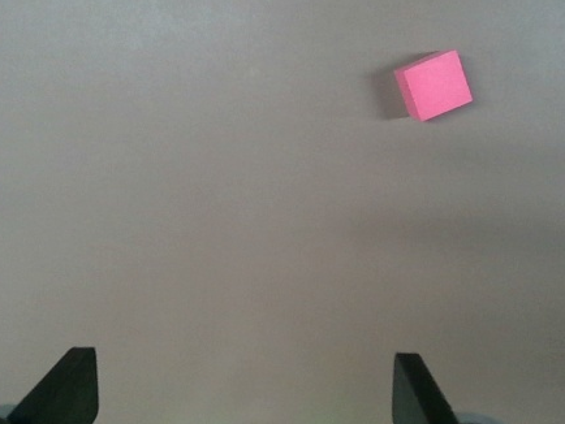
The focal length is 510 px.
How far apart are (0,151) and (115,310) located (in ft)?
0.850

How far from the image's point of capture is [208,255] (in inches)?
26.41

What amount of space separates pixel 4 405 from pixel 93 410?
729mm

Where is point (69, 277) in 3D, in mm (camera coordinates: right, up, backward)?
(-292, -90, -690)

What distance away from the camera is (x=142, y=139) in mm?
632

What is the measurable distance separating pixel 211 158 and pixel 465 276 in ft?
1.187

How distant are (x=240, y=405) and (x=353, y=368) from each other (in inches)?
6.74

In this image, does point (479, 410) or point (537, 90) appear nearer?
point (537, 90)

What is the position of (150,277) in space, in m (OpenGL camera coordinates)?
(-0.179, -0.088, -0.683)

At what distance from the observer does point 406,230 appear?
64.8 centimetres

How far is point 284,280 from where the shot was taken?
0.675 meters

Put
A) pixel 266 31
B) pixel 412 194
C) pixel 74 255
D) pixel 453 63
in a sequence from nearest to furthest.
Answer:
pixel 453 63 < pixel 266 31 < pixel 412 194 < pixel 74 255

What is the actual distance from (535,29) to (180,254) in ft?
1.689

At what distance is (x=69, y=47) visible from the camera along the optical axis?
1.985 ft

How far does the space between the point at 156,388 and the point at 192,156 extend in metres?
0.343

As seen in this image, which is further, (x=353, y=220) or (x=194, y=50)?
(x=353, y=220)

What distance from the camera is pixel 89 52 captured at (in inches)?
23.84

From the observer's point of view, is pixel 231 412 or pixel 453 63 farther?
pixel 231 412

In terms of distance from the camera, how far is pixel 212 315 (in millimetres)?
694

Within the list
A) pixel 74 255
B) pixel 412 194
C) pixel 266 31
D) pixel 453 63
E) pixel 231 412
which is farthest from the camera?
pixel 231 412

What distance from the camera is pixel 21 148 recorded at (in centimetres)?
64.3

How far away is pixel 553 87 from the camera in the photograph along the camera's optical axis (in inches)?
23.27

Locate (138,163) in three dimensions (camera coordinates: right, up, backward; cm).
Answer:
(-18.4, 6.3, -64.1)
